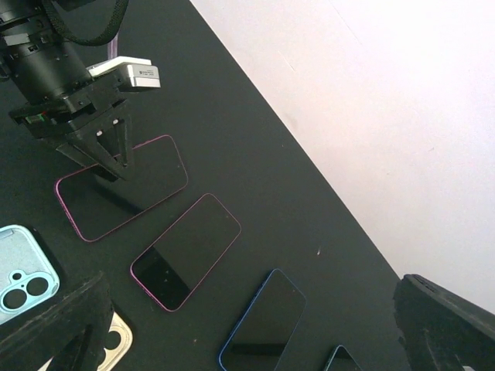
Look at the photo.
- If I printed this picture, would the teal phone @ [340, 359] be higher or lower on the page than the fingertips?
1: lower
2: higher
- 1
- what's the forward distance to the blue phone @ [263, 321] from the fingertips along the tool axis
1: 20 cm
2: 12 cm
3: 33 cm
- 1
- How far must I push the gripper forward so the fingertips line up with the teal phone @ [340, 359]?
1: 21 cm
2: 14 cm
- 1
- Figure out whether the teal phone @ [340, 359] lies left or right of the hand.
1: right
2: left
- 1
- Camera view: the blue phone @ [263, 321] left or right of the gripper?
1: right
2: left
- 1
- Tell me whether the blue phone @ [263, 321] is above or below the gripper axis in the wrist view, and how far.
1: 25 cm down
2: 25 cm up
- 1
